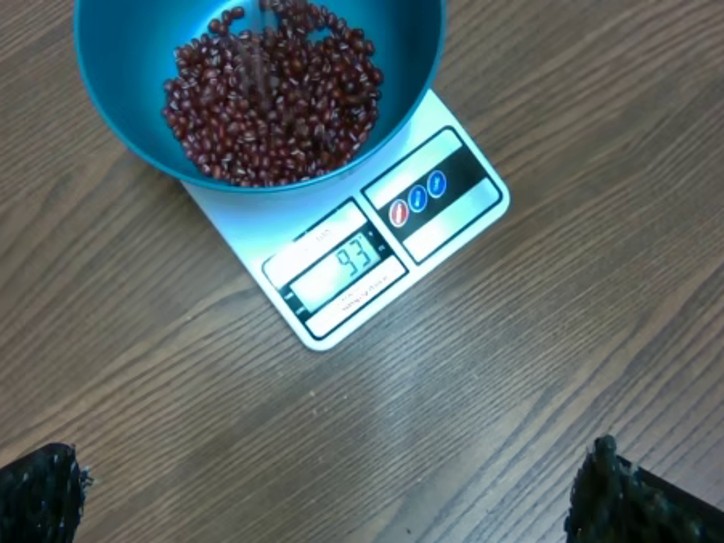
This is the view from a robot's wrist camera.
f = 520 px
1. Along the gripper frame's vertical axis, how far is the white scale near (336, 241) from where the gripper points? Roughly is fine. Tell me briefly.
The gripper should go 36 mm down.
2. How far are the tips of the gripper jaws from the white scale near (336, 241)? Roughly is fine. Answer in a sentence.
The gap from the gripper tips to the white scale is around 217 mm.
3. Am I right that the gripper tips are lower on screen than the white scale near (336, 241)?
Yes.
